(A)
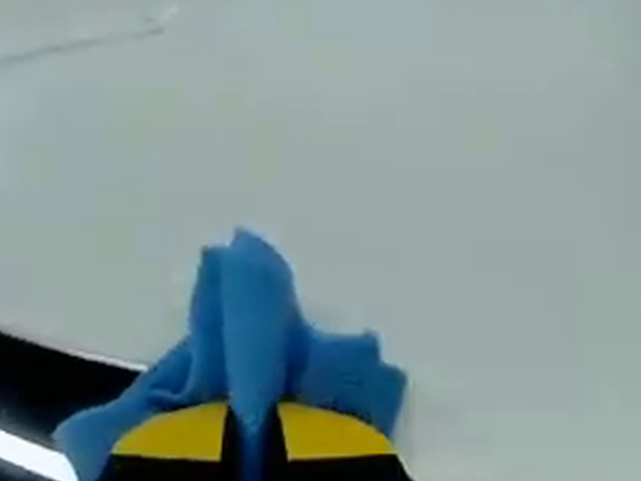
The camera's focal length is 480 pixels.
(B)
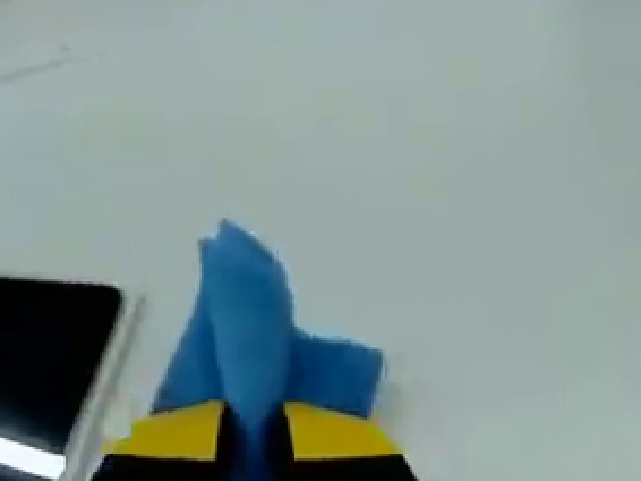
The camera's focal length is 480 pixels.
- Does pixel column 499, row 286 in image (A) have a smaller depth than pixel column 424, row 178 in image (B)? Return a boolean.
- true
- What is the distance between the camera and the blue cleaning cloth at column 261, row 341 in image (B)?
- 4.7 in
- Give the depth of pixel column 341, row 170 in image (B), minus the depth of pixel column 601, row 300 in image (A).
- 3.7 in
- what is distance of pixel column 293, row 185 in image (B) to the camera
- 9.7 in
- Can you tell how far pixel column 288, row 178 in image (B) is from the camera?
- 9.9 in
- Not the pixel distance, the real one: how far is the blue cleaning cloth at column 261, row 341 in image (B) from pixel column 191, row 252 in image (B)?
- 4.5 in
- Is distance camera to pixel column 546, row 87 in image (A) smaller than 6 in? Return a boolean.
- false
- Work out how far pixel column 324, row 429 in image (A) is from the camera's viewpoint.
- 3.9 in
